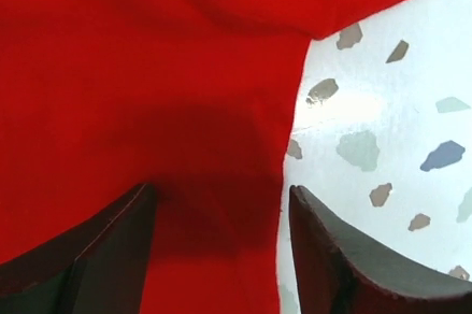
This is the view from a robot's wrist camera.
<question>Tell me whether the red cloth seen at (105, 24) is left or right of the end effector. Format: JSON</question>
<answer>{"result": "left"}</answer>
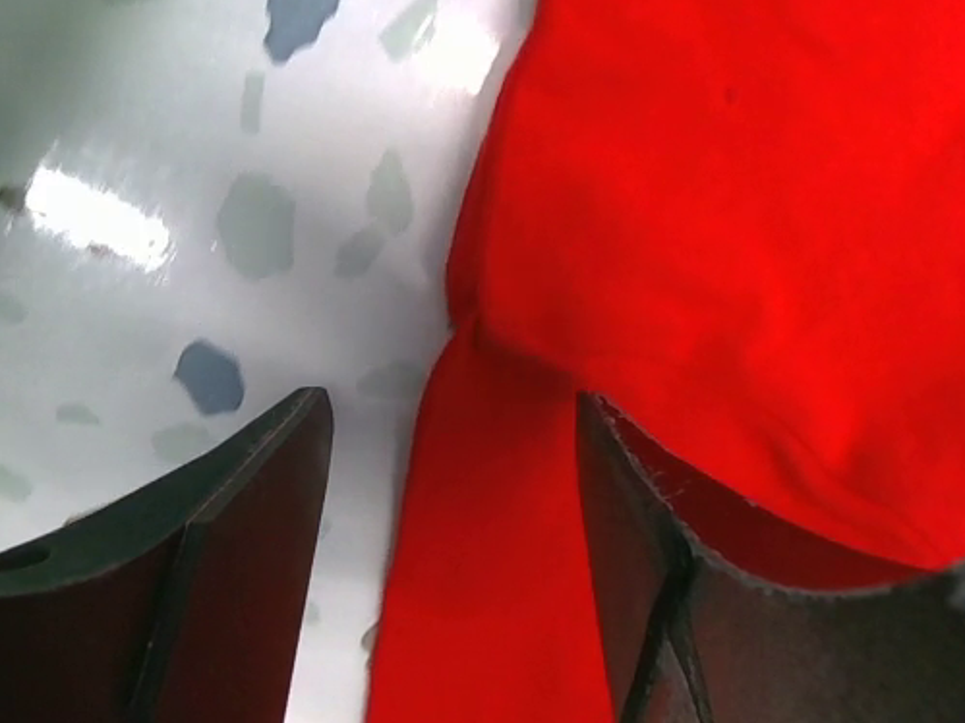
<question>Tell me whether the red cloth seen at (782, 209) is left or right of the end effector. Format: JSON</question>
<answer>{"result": "right"}</answer>
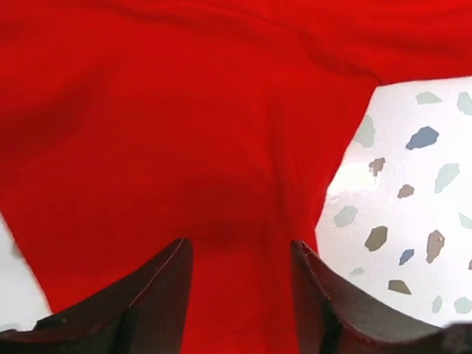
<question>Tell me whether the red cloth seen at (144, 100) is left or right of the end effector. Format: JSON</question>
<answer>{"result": "left"}</answer>
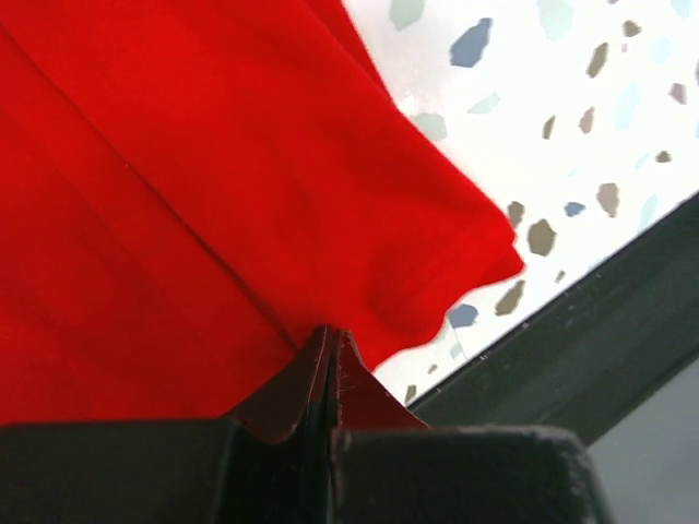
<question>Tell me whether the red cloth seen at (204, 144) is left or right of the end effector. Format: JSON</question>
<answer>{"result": "left"}</answer>
